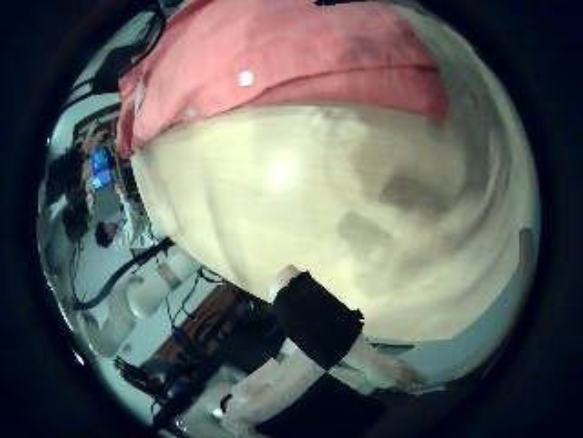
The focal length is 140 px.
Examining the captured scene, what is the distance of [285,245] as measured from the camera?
151 millimetres

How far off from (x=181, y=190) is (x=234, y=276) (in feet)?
0.663

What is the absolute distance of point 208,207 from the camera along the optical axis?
0.187m

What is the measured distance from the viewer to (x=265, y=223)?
0.149 metres

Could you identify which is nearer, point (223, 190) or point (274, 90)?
point (274, 90)

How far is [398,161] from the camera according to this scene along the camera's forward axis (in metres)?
0.070

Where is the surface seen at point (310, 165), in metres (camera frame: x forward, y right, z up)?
(0.098, 0.018, 0.037)

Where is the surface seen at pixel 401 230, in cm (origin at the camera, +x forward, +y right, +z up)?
(8.8, 9.0, -1.2)

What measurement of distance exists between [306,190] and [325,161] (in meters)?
0.028

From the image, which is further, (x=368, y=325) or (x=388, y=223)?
(x=368, y=325)

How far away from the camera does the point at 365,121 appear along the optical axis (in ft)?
0.224

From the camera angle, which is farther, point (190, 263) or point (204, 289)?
point (204, 289)

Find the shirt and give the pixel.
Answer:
(274,83)

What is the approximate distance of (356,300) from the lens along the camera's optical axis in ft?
0.476

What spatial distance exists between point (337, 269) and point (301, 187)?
0.306 feet

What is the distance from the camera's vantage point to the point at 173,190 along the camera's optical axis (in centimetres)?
22.6

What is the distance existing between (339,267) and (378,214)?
0.069 meters

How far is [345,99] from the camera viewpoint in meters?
0.066
